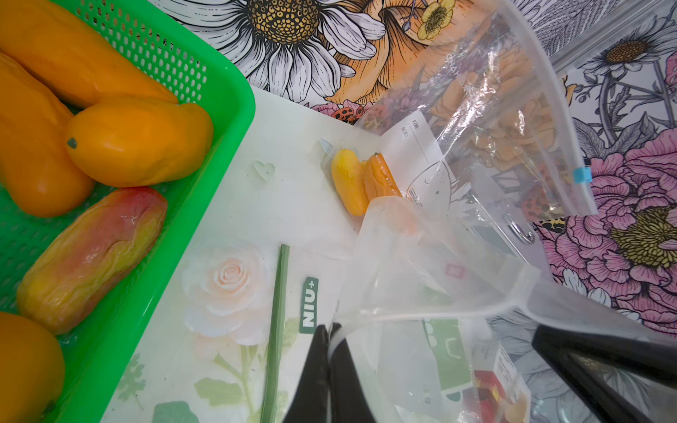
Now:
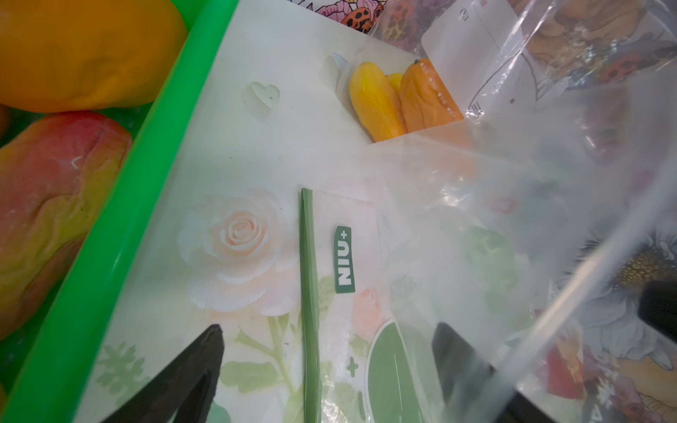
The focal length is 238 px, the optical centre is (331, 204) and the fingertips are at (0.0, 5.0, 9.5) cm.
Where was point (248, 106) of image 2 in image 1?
[249, 179]
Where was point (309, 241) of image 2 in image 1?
[281, 287]
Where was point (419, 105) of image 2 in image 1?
[374, 184]
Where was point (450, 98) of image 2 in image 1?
[393, 182]
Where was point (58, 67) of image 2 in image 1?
[139, 165]
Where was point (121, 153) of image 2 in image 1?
[160, 214]
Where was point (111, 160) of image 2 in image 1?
[153, 218]
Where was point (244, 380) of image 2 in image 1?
[215, 395]
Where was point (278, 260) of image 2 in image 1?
[255, 300]
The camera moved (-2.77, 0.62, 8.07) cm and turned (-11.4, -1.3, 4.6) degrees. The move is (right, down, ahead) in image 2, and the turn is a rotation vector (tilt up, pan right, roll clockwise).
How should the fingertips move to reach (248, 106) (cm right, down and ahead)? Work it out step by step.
Match in image 1: (249, 179)
Lens distortion: small, but non-square pixels can throw off triangulation
Estimated depth ≈ 26.1 cm
Right of the camera ≈ -9.1 cm
Down from the camera ≈ -10.1 cm
Offset = (right, down, depth) - fingertips = (-9.1, -10.1, 26.1) - (0.0, 5.0, 9.5) = (-9.1, -15.1, 16.6) cm
Would the fingertips close on that exact spot? no
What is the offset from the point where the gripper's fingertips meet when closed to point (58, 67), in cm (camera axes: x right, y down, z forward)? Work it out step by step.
Match in image 1: (139, 165)
Lens distortion: small
Without the rotation = (139, 165) rotated by (11.4, 1.3, -4.6) degrees = (135, 132)
Disparity in x = 135 - 58 = 77 px
Pixels from centre = 135 - 331 = -196 px
Depth = (focal length × move right - pixels from centre × move ahead) / disparity = (238 × (-2.77) - (-196) × 8.07) / 77 = (-659.26 - (-1581.72)) / 77 = 922.46 / 77 = 12.0 cm
Right of the camera ≈ -13.8 cm
Down from the camera ≈ -6.5 cm
Offset = (right, down, depth) - fingertips = (-13.8, -6.5, 12.0) - (0.0, 5.0, 9.5) = (-13.8, -11.5, 2.5) cm
Would the fingertips close on that exact spot? no
